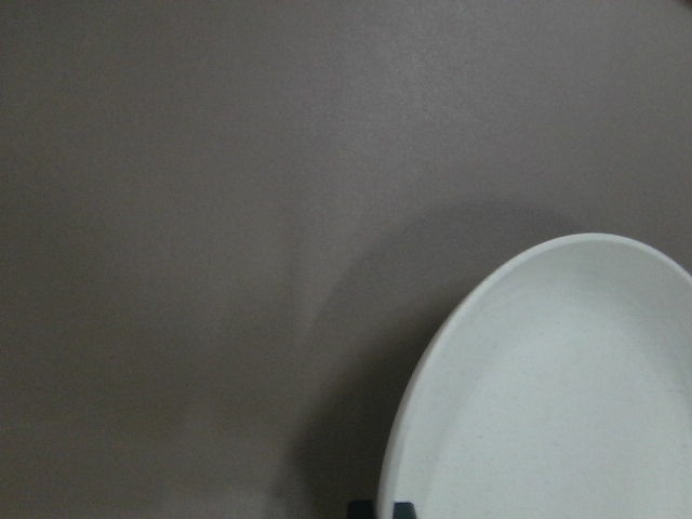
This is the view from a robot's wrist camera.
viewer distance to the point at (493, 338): 18.5 centimeters
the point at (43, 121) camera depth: 15.2 centimeters
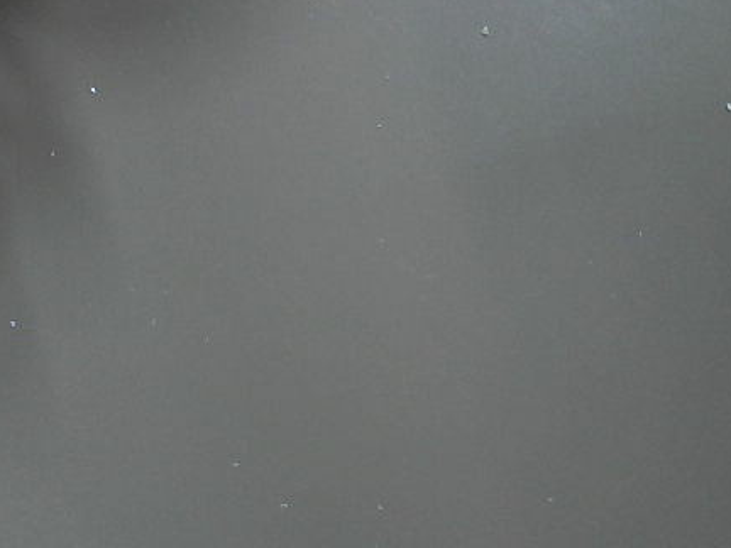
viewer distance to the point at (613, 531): 32.2 centimeters
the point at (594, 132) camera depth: 35.6 centimeters
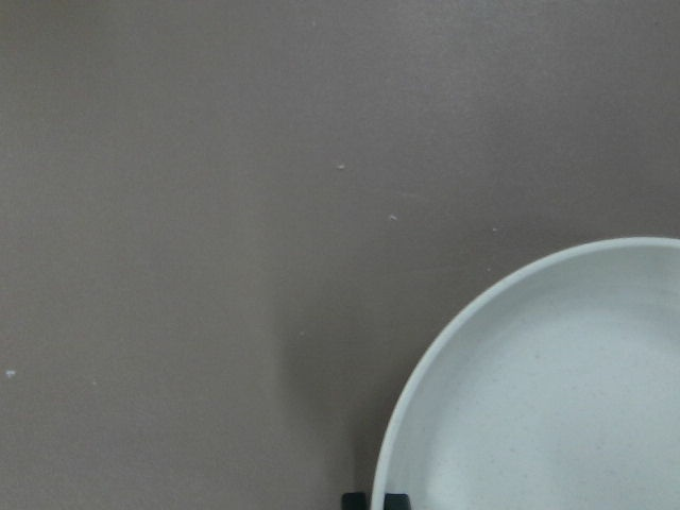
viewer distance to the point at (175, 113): 16.3 centimeters
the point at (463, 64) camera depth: 18.4 centimeters
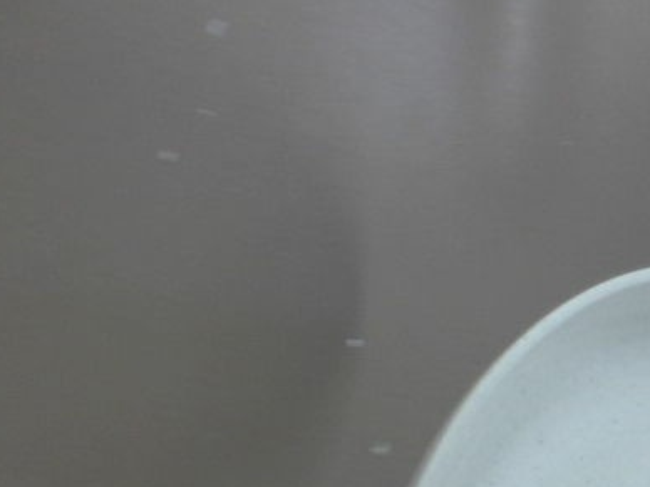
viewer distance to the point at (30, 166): 27.8 centimeters
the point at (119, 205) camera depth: 28.9 centimeters
